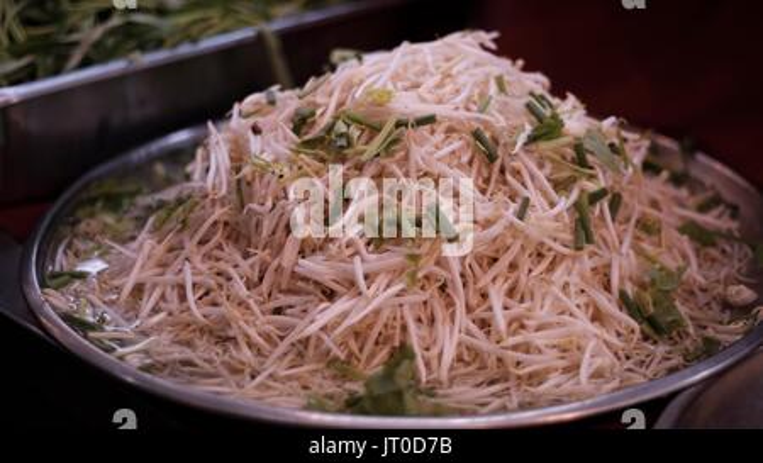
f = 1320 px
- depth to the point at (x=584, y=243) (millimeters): 797
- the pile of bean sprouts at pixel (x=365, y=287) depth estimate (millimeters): 751
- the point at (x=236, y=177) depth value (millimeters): 833
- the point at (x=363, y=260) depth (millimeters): 760
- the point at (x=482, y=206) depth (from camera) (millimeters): 782
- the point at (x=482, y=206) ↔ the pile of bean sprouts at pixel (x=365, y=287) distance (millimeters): 89
